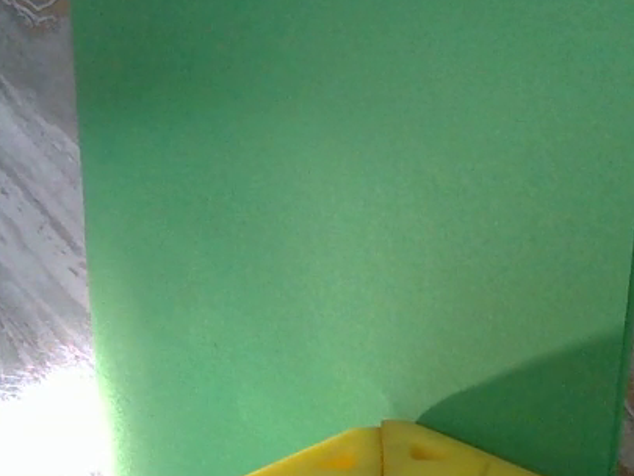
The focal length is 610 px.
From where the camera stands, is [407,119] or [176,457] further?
[176,457]

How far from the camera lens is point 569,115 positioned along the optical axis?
68mm

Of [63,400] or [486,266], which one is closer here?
[486,266]

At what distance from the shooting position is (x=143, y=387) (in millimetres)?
131

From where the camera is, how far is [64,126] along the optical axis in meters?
0.13

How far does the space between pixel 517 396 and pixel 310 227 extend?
0.04 m

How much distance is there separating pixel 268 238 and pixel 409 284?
0.03 metres

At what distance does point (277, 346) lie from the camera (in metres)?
0.10

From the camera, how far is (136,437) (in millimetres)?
136

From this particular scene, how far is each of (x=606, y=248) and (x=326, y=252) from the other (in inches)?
1.62

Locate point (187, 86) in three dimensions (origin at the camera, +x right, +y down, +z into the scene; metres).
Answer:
(-0.022, -0.025, 0.104)

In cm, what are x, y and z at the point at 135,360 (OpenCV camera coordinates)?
(-3.7, 2.5, 13.0)

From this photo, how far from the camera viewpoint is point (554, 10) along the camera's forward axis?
6.6 cm

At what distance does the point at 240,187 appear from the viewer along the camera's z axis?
102 mm

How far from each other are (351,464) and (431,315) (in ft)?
0.07

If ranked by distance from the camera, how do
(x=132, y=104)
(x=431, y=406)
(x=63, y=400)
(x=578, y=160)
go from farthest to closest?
(x=63, y=400)
(x=132, y=104)
(x=431, y=406)
(x=578, y=160)

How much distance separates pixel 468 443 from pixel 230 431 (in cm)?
4.9

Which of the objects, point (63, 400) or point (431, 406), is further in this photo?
point (63, 400)

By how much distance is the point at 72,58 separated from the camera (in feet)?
0.40

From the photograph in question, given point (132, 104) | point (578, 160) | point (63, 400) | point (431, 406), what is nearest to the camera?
point (578, 160)

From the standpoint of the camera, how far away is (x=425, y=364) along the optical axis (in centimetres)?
8.8

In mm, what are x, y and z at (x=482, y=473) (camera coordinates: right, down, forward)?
(20, 29, 73)
